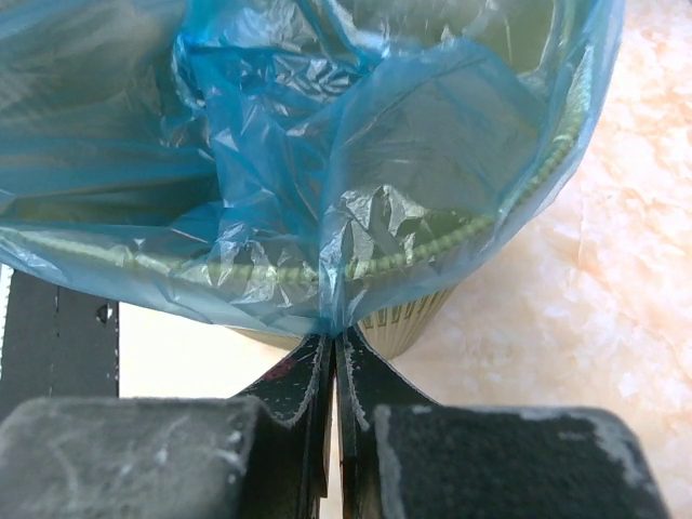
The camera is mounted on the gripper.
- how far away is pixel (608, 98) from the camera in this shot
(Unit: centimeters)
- 46.2 cm
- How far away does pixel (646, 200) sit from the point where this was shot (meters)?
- 0.415 m
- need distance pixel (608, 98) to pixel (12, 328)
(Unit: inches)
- 26.5 in
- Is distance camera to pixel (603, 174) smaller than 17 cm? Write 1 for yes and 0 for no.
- 0
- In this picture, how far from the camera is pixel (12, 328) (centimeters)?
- 42.1 cm
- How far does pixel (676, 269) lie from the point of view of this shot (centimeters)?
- 38.8 cm
